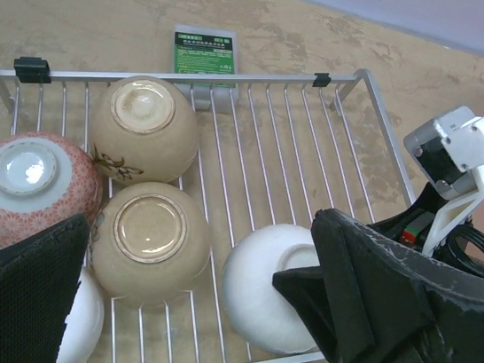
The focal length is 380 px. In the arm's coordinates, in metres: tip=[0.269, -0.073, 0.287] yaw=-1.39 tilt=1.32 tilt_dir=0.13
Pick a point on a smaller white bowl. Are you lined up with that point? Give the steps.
Smaller white bowl: at (84, 320)
Spot straight below the gripper: (169, 289)
Offset right in the picture ≈ -0.063 m
Offset up in the picture ≈ -0.025 m
Picture right, in the arm's axes = (cos(yaw), sin(yaw)) = (cos(-1.39), sin(-1.39)) = (0.180, -0.984)
Picture up, in the arm's axes = (-sin(yaw), cos(yaw)) = (0.984, 0.180)
Move = offset right · picture right + offset up · picture up = -0.063 · (0.180, -0.984) + (-0.025) · (0.984, 0.180) = (-0.036, 0.057) m
Target = tip + move = (0.269, -0.073) + (-0.036, 0.057) = (0.233, -0.016) m
Length of the move = √((-0.036)² + 0.057²) = 0.067 m
Lined up (within 0.02 m)? 0.067 ≥ 0.02, so no
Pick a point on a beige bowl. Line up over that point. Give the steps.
Beige bowl: at (144, 128)
Spot straight below the gripper: (169, 289)
Offset right in the picture ≈ -0.034 m
Offset up in the picture ≈ 0.132 m
Picture right, in the arm's axes = (cos(yaw), sin(yaw)) = (cos(-1.39), sin(-1.39)) = (0.180, -0.984)
Picture up, in the arm's axes = (-sin(yaw), cos(yaw)) = (0.984, 0.180)
Move = offset right · picture right + offset up · picture up = -0.034 · (0.180, -0.984) + 0.132 · (0.984, 0.180) = (0.124, 0.057) m
Target = tip + move = (0.269, -0.073) + (0.124, 0.057) = (0.393, -0.016) m
Length of the move = √(0.124² + 0.057²) = 0.136 m
Lined up to begin with (within 0.02 m)? 0.136 ≥ 0.02, so no
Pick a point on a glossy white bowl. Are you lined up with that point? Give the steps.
Glossy white bowl: at (275, 249)
Spot straight below the gripper: (169, 289)
Offset right in the picture ≈ 0.085 m
Offset up in the picture ≈ 0.032 m
Picture right, in the arm's axes = (cos(yaw), sin(yaw)) = (cos(-1.39), sin(-1.39)) = (0.180, -0.984)
Picture up, in the arm's axes = (-sin(yaw), cos(yaw)) = (0.984, 0.180)
Move = offset right · picture right + offset up · picture up = 0.085 · (0.180, -0.984) + 0.032 · (0.984, 0.180) = (0.047, -0.078) m
Target = tip + move = (0.269, -0.073) + (0.047, -0.078) = (0.316, -0.151) m
Length of the move = √(0.047² + (-0.078)²) = 0.091 m
Lined up (within 0.02 m)? 0.091 ≥ 0.02, so no
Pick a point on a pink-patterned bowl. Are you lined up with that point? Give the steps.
Pink-patterned bowl: at (37, 187)
Spot straight below the gripper: (169, 289)
Offset right in the picture ≈ -0.114 m
Offset up in the picture ≈ 0.072 m
Picture right, in the arm's axes = (cos(yaw), sin(yaw)) = (cos(-1.39), sin(-1.39)) = (0.180, -0.984)
Picture up, in the arm's axes = (-sin(yaw), cos(yaw)) = (0.984, 0.180)
Move = offset right · picture right + offset up · picture up = -0.114 · (0.180, -0.984) + 0.072 · (0.984, 0.180) = (0.050, 0.125) m
Target = tip + move = (0.269, -0.073) + (0.050, 0.125) = (0.319, 0.052) m
Length of the move = √(0.050² + 0.125²) = 0.135 m
Lined up (within 0.02 m)? 0.135 ≥ 0.02, so no
